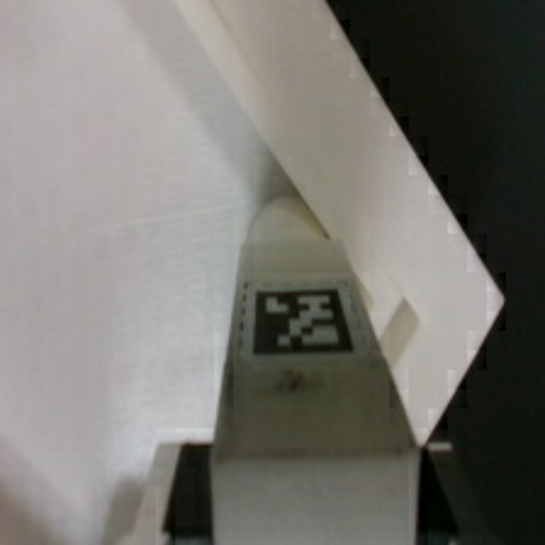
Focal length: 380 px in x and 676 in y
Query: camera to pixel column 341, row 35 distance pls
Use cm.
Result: 11.2cm, roughly.
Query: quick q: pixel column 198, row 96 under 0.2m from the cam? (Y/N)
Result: Y
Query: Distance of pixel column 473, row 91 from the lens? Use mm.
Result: That's 143mm.
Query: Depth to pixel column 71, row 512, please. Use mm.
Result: Roughly 171mm.
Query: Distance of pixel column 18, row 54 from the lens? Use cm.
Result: It's 13.5cm away.
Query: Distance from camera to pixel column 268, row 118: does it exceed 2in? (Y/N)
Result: Y
